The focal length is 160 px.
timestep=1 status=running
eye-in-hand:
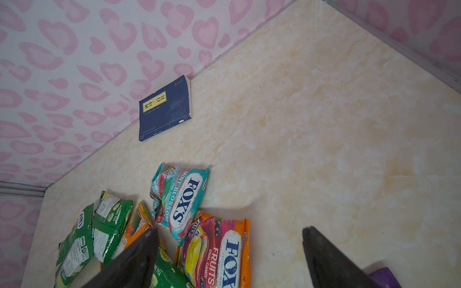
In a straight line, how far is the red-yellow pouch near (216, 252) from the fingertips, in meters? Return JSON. {"estimate_m": 0.181}
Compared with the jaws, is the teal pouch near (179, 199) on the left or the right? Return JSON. {"estimate": "left"}
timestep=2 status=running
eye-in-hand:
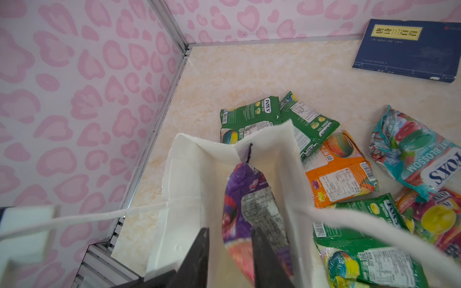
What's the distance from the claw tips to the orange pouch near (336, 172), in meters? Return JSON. {"estimate_m": 0.321}
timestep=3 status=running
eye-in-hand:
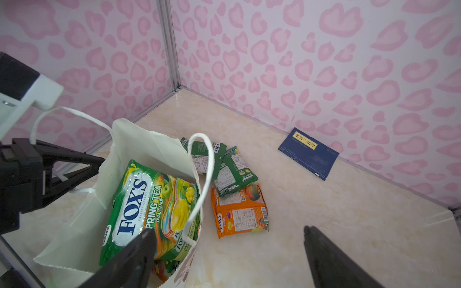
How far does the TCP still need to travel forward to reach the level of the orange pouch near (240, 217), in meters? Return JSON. {"estimate_m": 0.235}
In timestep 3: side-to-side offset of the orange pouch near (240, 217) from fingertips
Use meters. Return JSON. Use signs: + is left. {"left_m": -0.031}
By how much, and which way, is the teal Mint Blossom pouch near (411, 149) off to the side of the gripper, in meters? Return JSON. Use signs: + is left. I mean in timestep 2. {"left_m": -0.342}
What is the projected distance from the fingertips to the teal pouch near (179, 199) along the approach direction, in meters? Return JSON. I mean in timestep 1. {"estimate_m": 0.165}
